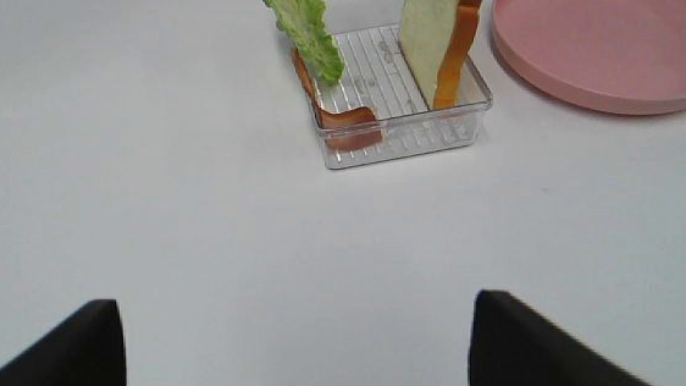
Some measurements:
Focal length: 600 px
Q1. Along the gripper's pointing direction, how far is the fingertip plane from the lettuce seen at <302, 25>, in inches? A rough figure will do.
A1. 17

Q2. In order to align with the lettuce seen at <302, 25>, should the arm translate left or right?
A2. right

